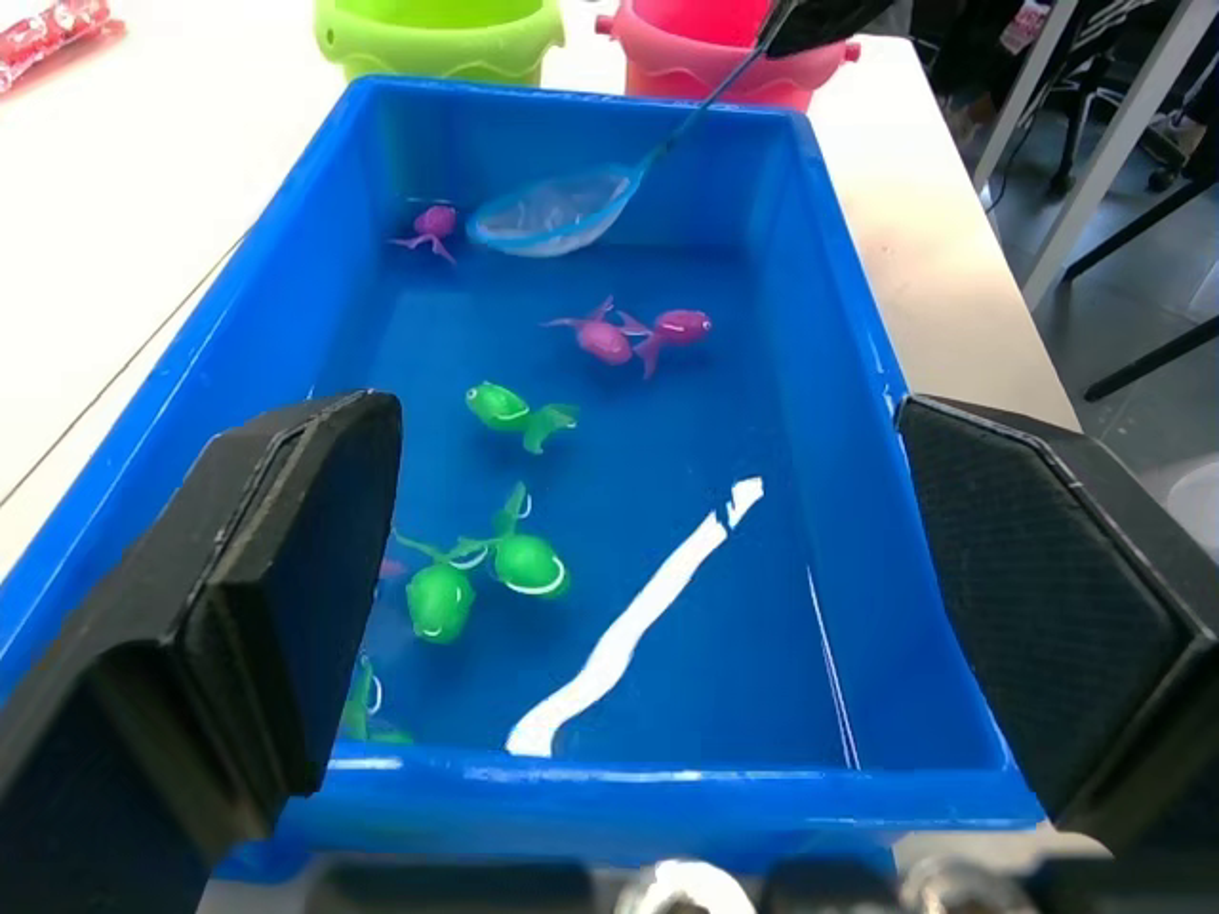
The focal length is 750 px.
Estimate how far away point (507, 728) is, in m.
0.20
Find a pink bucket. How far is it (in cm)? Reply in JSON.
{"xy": [682, 46], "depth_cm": 33.7}
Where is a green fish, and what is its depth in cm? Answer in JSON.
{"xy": [501, 410], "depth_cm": 26.2}
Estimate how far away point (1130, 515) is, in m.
0.06
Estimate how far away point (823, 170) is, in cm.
28.2
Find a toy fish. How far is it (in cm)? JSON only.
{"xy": [599, 337], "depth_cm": 29.5}
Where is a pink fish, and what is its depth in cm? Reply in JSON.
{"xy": [679, 328], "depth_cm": 30.1}
